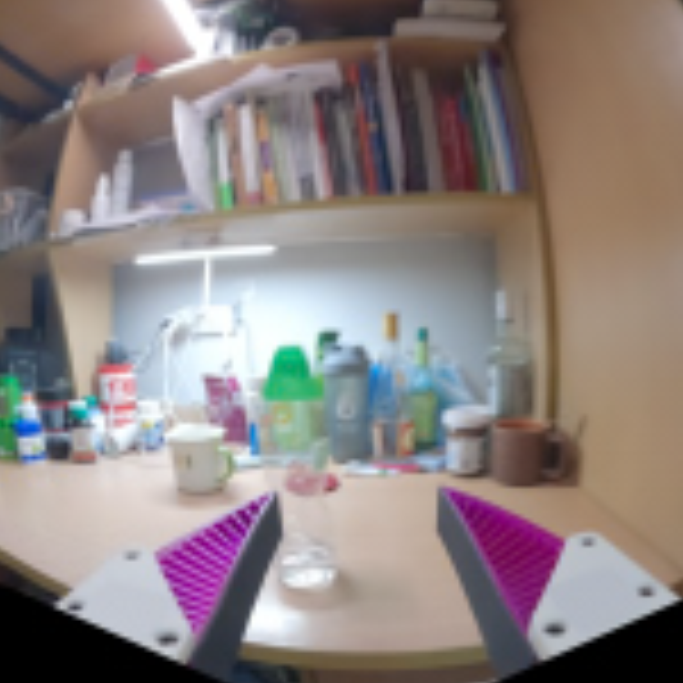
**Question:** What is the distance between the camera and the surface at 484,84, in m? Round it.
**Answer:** 0.61

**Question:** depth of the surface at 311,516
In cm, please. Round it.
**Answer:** 33

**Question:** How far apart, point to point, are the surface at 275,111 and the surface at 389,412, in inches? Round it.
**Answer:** 24

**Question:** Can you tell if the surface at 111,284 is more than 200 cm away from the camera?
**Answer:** No

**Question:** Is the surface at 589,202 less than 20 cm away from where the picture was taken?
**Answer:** No

